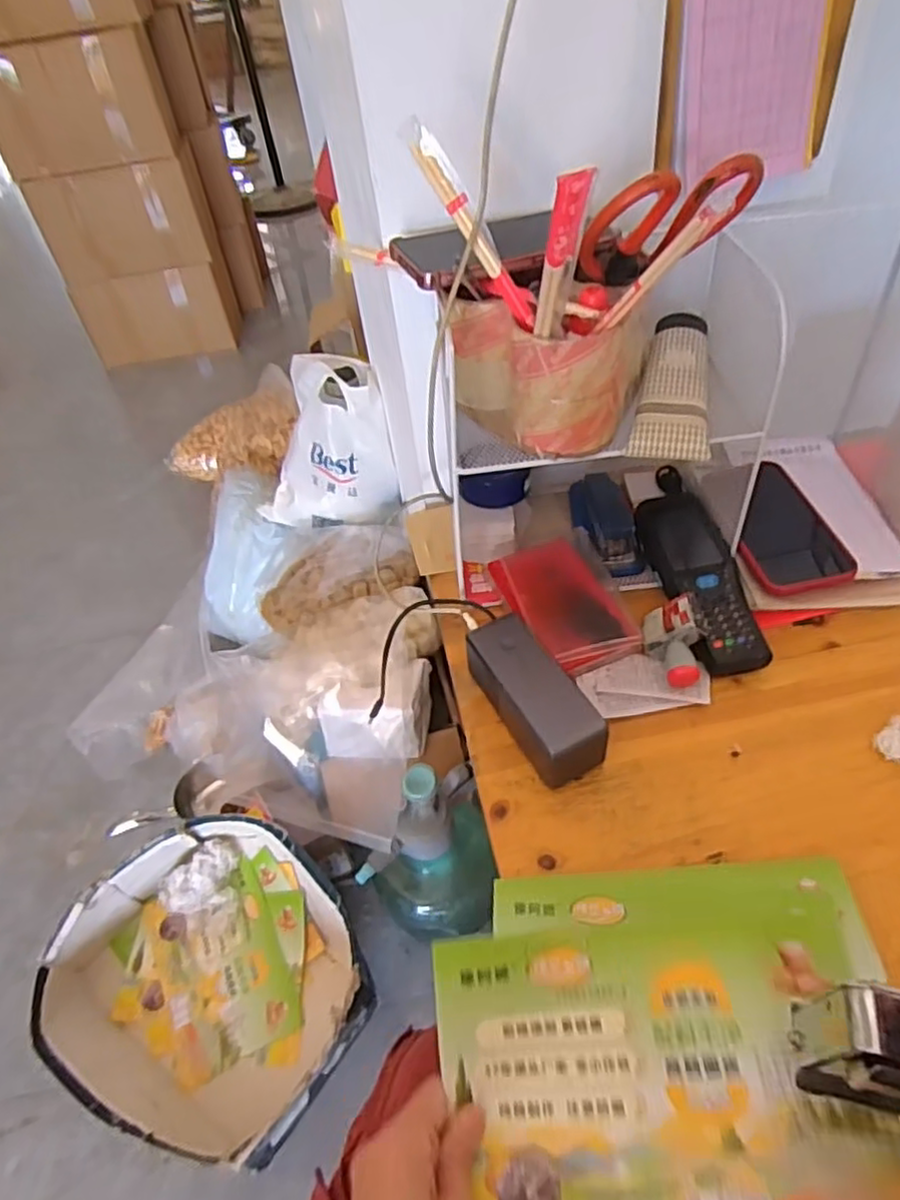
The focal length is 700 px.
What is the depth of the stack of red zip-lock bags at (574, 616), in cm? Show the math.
Opposite edges: (519, 549), (612, 662)
True size across the line of sight ≈ 12.9 cm
Size in the image = √((612 - 519)² + (662 - 549)²) = 146 px
Depth = focal length × true size / size in the image = 700 × 12.9 / 146 = 61.8 cm
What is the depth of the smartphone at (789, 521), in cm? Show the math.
Opposite edges: (759, 465), (850, 582)
True size across the line of sight ≈ 13.0 cm
Size in the image = √((850 - 759)² + (582 - 465)²) = 148 px
Depth = focal length × true size / size in the image = 700 × 13.0 / 148 = 61.5 cm
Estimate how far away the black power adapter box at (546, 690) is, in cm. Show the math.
Opposite edges: (485, 624), (588, 772)
True size across the line of sight ≈ 13.8 cm
Size in the image = √((588 - 485)² + (772 - 624)²) = 180 px
Depth = focal length × true size / size in the image = 700 × 13.8 / 180 = 53.7 cm
